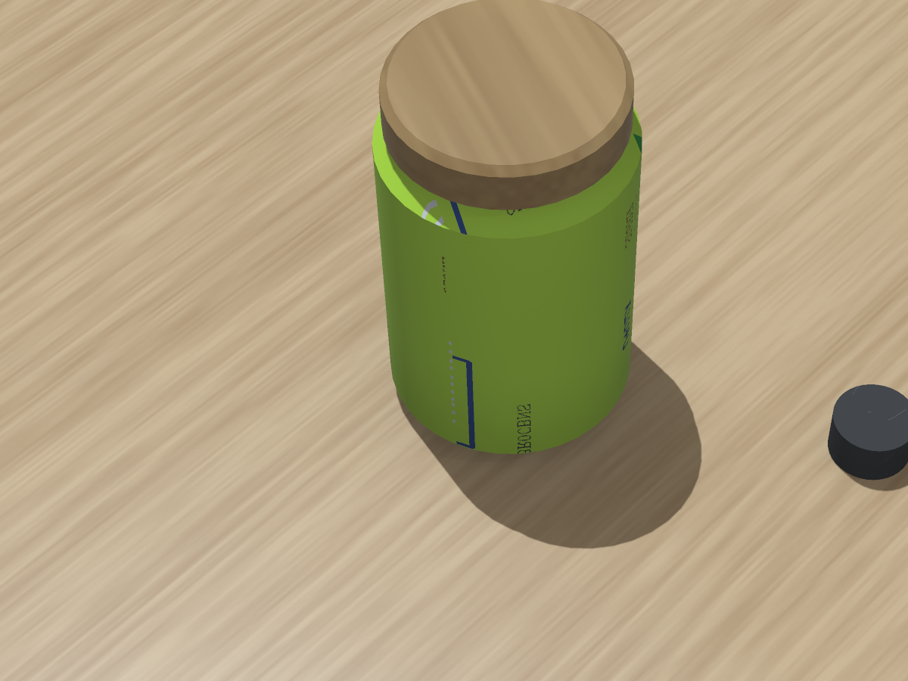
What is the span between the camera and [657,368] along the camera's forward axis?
0.59 meters

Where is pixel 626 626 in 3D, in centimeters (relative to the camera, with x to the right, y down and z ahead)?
(4.3, 7.2, 53.9)

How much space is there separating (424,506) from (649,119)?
157mm

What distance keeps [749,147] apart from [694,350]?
81 mm

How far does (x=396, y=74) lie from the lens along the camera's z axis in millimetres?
506

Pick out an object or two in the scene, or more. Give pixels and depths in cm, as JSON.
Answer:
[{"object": "cap", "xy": [869, 432], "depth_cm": 55.8}]

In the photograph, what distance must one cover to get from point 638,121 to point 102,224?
18.5 cm

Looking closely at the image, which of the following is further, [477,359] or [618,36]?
[618,36]

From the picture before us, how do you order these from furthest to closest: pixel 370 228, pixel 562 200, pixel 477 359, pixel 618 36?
pixel 618 36 > pixel 370 228 > pixel 477 359 > pixel 562 200

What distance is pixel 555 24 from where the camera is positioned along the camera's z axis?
515 mm

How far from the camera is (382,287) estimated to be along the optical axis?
2.007 ft

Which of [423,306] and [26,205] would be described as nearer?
[423,306]

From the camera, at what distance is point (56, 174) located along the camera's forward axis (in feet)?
2.11

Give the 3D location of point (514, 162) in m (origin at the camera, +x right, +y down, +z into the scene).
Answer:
(0.014, -0.041, 0.487)

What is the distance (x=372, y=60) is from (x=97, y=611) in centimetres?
21.1

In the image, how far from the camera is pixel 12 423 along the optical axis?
23.03 inches

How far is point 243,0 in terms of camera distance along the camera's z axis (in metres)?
0.69

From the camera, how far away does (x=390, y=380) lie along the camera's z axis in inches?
23.25
